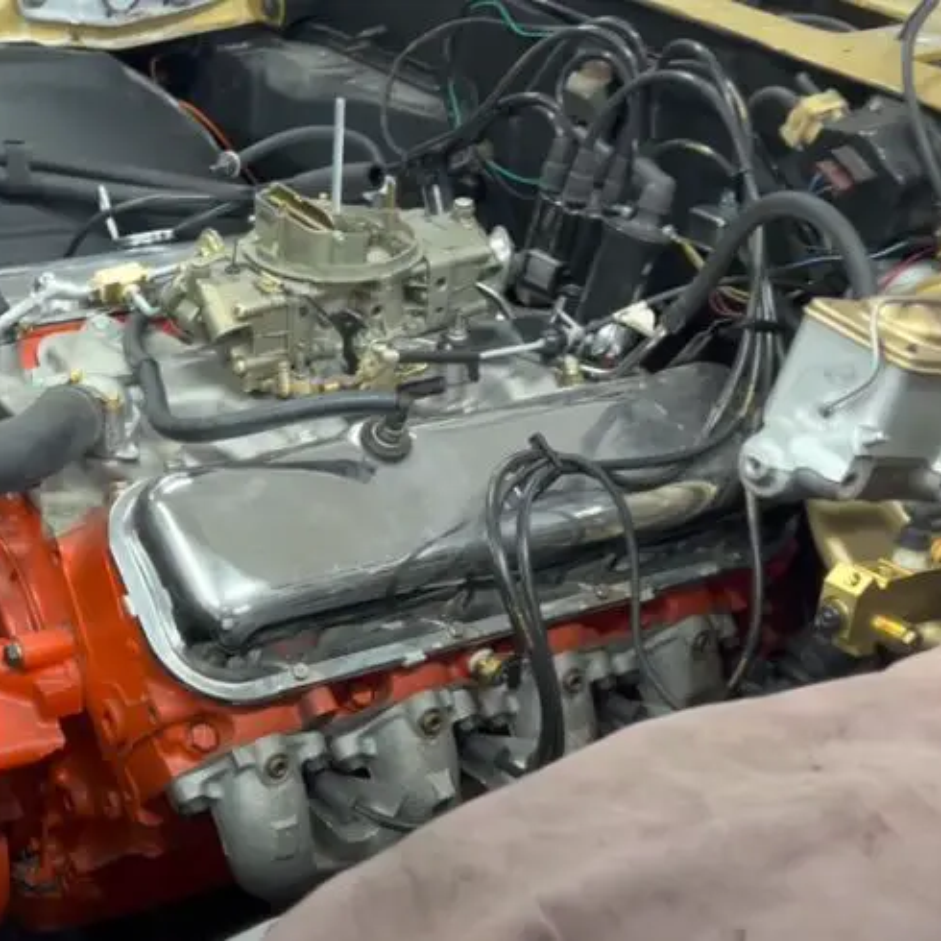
Is the spot at pixel (711, 544) more than 3.3 m from where the picture was taken? Yes or no?
no

What's the camera's distance to the carburetor?
It's 1.4 m away.

Checking: how far is the spot at pixel (45, 692) from my camera right now?
About 1.4 m.

Looking at this photo, what's the depth of the spot at pixel (87, 602)?
1.4 m.

